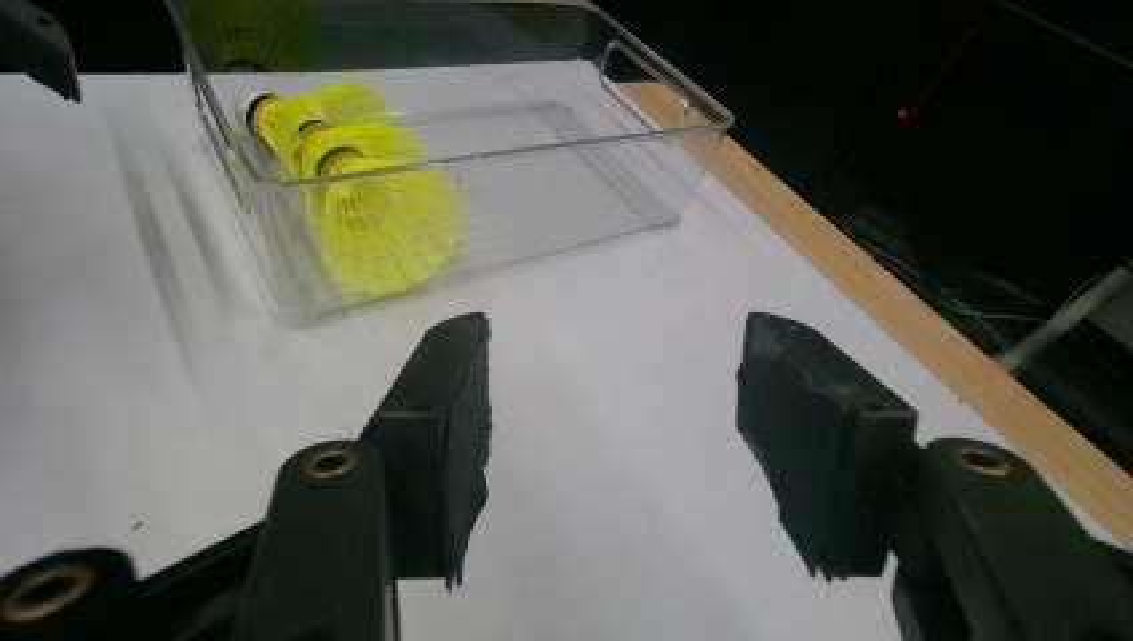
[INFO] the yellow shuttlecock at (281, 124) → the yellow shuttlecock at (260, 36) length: 59 mm
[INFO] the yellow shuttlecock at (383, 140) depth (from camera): 272 mm
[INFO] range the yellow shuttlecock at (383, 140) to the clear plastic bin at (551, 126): 182 mm
